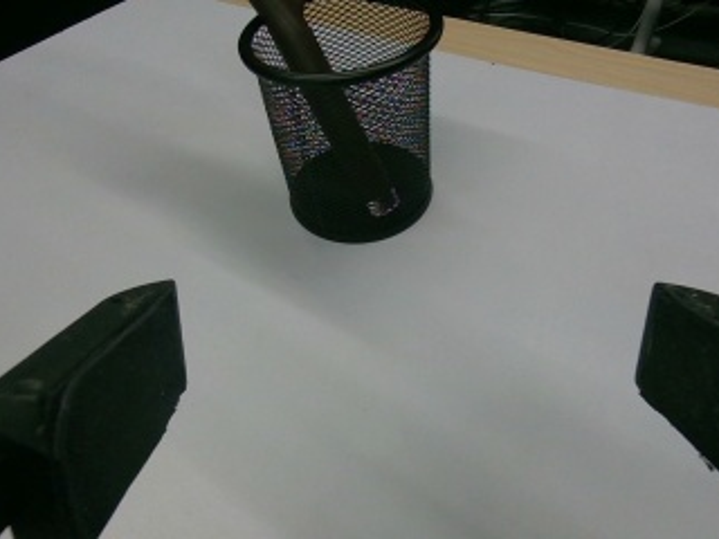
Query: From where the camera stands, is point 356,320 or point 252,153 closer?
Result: Point 356,320.
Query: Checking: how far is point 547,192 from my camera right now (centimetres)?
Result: 27.1 cm.
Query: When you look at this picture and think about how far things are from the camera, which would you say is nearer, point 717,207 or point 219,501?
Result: Point 219,501.
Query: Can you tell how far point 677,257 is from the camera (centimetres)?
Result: 23.3 cm.
